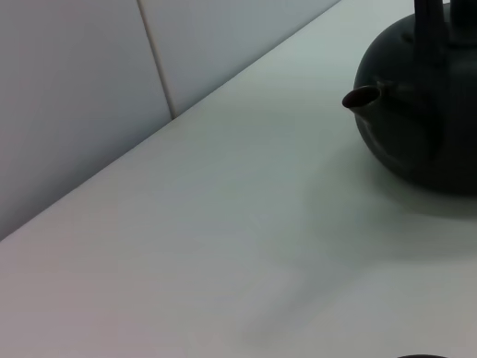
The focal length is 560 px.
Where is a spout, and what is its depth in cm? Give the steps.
Pixel: (362, 101)
Endpoints: (355, 113), (374, 87)
Size in pixels = √((374 − 355)² + (113 − 87)²) = 32 px
Actual size ≈ 1.5 cm
Depth = focal length × actual size ÷ size in pixels = 560 × 1.5 ÷ 32 = 26.2 cm
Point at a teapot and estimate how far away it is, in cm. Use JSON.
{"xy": [468, 101], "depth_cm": 27.2}
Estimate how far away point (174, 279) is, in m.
0.294
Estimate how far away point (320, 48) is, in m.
0.569
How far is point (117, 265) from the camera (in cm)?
31.4
